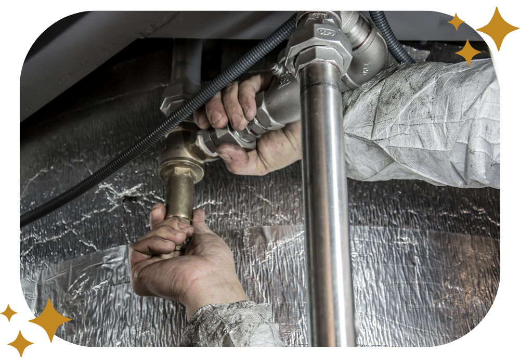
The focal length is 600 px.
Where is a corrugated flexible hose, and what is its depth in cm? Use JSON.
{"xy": [165, 124], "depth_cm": 65.5}
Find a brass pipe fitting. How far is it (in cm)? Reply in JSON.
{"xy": [181, 171], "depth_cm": 69.2}
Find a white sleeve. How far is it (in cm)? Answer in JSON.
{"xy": [426, 125], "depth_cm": 58.5}
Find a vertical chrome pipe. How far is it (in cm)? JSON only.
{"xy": [326, 209], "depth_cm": 47.1}
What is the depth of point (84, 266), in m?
0.705
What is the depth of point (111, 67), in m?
0.796
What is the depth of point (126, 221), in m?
0.728
